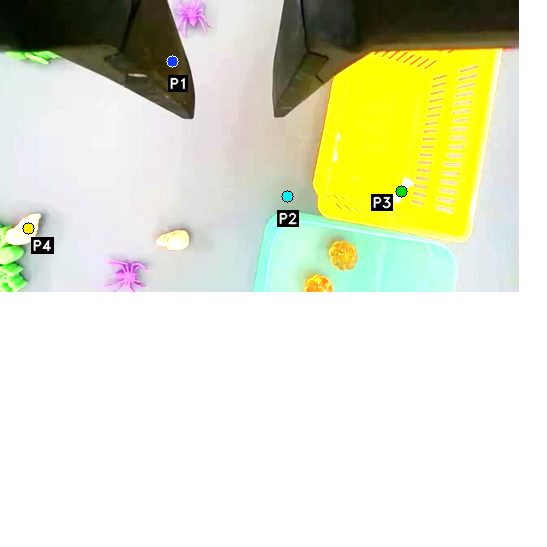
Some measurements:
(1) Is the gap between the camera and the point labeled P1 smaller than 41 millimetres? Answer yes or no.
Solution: No.
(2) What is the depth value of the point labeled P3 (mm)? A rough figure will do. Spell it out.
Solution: Two hundred thirty-two millimetres.
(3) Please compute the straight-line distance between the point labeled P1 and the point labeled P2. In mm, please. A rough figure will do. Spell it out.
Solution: One hundred sixty-nine millimetres.
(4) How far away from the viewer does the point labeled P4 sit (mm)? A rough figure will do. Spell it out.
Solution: One hundred ninety-three millimetres.
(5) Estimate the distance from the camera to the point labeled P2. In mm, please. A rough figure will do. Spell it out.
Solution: Two hundred twenty-nine millimetres.
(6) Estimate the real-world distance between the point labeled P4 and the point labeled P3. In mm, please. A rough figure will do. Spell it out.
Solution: Two hundred ninety-nine millimetres.
